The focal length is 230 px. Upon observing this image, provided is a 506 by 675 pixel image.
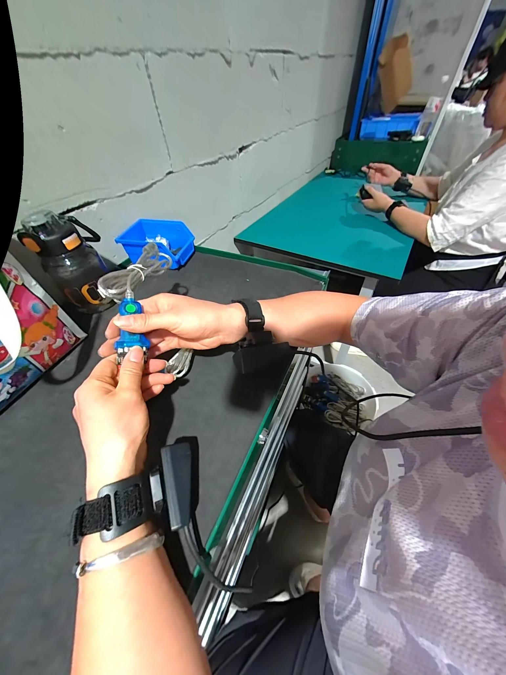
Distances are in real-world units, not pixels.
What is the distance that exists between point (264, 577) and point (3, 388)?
97.7cm

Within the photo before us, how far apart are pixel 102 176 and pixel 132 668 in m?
0.678

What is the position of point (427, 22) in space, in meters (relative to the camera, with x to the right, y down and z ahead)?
(0.863, -1.557, 1.152)

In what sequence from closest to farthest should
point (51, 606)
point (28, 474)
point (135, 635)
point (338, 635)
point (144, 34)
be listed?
1. point (135, 635)
2. point (338, 635)
3. point (51, 606)
4. point (28, 474)
5. point (144, 34)

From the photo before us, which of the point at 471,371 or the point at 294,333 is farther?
the point at 294,333

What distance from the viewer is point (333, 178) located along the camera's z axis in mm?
1268

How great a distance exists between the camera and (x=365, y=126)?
1197mm

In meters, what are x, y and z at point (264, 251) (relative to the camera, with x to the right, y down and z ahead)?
(0.047, -0.335, 0.907)

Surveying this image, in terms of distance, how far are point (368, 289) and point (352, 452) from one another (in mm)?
647

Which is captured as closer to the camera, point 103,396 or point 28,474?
point 103,396

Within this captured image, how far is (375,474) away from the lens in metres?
0.255

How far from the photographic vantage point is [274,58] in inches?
31.12

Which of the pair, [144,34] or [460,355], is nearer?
[460,355]

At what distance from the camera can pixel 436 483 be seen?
0.188m

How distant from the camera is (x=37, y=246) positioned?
1.183ft

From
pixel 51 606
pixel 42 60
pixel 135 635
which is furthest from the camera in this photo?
pixel 42 60

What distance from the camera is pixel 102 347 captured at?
261 millimetres

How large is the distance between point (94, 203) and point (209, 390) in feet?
1.558

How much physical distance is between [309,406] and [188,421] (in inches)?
28.75

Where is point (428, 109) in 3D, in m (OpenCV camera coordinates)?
(0.808, -1.047, 1.073)

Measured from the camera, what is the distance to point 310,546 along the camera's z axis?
0.862 metres

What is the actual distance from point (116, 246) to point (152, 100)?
0.329m

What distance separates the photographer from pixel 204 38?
0.687 m
